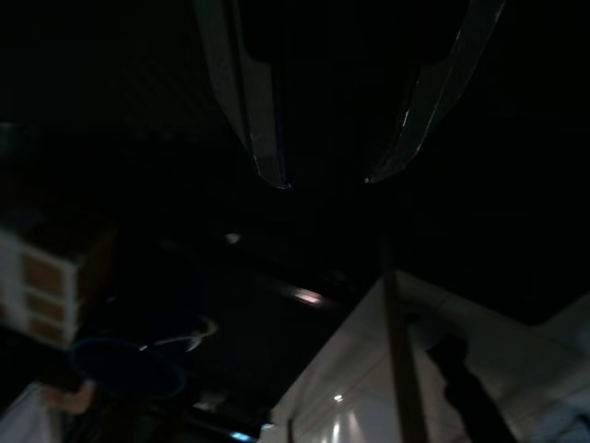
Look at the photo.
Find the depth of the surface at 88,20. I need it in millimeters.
122 millimeters.
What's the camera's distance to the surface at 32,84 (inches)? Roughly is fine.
6 inches.
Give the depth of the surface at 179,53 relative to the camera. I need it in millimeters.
121 millimeters.
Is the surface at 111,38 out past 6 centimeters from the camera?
Yep.
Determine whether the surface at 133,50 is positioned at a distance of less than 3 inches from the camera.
Nope.
